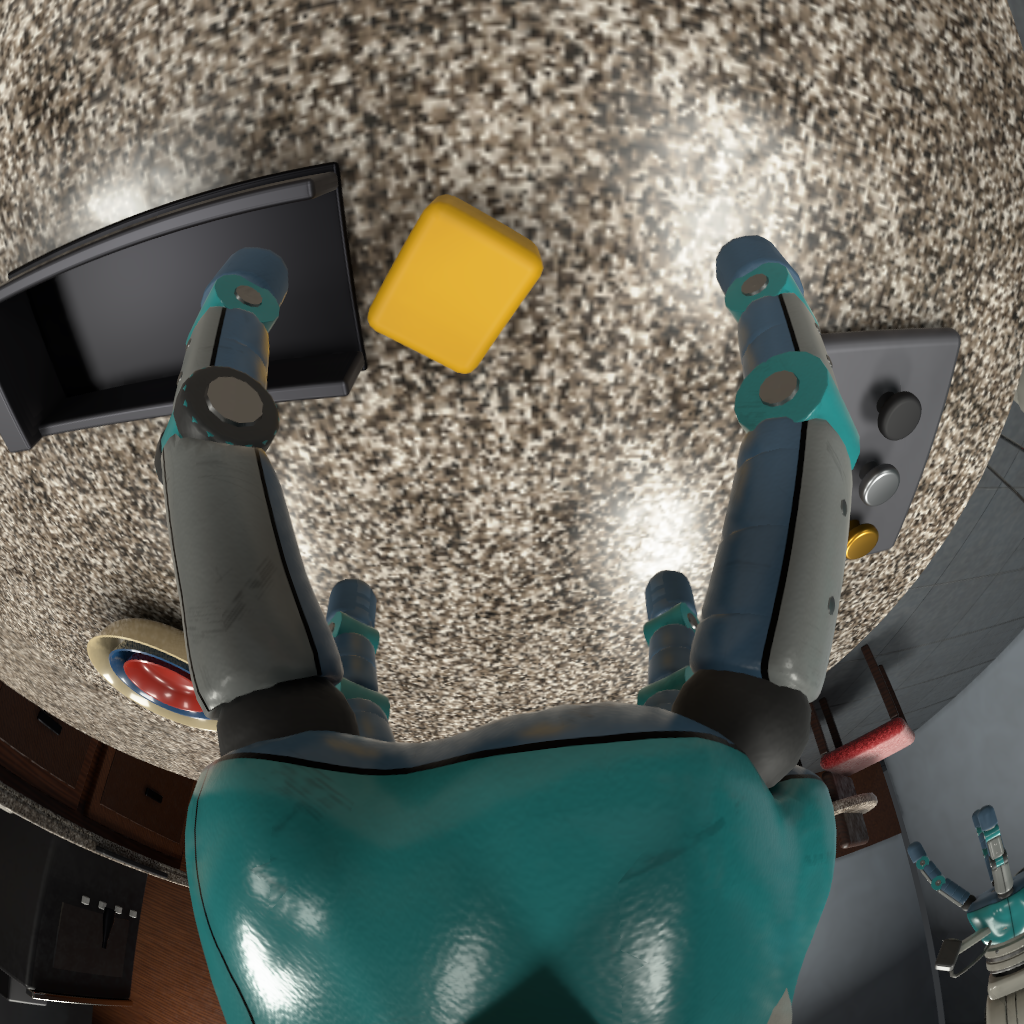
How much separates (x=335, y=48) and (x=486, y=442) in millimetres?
245

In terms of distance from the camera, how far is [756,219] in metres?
0.22

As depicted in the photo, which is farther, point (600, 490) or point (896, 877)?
point (896, 877)

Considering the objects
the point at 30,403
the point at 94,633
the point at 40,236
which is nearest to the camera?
the point at 40,236

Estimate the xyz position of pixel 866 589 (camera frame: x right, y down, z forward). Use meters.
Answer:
(0.378, 0.083, 0.441)

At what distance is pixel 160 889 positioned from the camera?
7.182 feet

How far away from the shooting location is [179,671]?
0.43m

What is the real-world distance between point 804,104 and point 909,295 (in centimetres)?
14.4

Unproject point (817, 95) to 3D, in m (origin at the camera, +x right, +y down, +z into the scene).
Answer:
(0.159, -0.216, 0.163)

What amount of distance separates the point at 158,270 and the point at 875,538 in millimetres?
527

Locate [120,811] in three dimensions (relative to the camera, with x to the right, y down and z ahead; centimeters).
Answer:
(-202.0, 154.6, 171.5)

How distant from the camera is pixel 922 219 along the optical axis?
19.9cm

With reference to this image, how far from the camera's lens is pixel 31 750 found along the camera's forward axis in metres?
1.26

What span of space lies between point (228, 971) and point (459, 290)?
0.743ft

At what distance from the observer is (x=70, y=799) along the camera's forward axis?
1406mm

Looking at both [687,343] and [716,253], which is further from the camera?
[687,343]

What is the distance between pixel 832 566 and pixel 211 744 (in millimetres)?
946

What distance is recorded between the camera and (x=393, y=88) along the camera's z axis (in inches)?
6.79

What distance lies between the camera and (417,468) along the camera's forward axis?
0.33 metres

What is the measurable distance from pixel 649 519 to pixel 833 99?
307mm

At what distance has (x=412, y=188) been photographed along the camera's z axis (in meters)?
0.21

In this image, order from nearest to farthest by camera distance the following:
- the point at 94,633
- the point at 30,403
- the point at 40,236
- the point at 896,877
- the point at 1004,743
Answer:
the point at 40,236, the point at 30,403, the point at 94,633, the point at 1004,743, the point at 896,877

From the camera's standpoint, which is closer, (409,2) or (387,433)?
(409,2)
